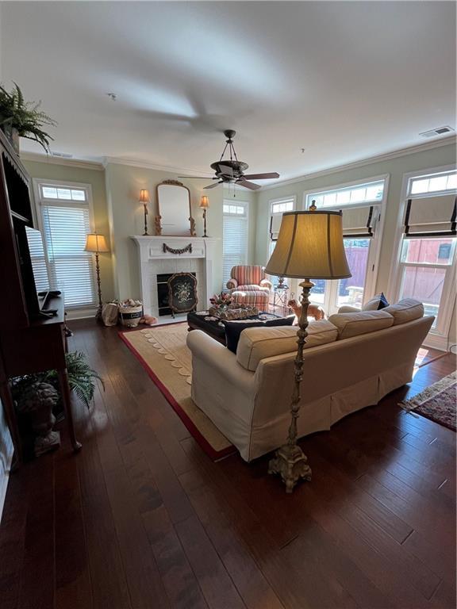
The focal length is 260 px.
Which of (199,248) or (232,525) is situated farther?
(199,248)

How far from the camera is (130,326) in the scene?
15.2ft

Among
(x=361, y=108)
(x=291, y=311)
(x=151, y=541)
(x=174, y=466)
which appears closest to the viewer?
(x=151, y=541)

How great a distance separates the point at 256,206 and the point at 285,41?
16.7 feet

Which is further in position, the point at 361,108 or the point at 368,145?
the point at 368,145

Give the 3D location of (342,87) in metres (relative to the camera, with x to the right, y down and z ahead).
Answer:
(1.04, -1.98, 2.40)

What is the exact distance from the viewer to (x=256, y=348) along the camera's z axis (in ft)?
5.25

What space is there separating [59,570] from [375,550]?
1.49m

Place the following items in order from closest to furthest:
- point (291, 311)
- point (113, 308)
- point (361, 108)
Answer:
point (361, 108), point (113, 308), point (291, 311)

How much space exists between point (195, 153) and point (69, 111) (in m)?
1.78

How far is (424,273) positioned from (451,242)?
515 millimetres

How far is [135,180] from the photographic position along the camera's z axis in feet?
15.5

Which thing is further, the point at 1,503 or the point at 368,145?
the point at 368,145

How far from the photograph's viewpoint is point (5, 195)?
1.34 metres

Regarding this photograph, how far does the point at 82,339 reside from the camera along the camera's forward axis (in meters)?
4.02

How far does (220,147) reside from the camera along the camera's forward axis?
152 inches

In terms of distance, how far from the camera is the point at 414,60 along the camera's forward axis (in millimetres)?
2035

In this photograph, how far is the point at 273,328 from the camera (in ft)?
5.79

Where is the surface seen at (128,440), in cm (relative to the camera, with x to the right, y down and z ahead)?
(-76, 104, 201)

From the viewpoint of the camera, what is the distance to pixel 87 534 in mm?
1350

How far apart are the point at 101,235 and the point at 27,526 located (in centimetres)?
432

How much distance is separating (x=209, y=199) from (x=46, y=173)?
290 cm

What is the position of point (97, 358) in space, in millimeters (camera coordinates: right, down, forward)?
(-1700, 693, 3408)
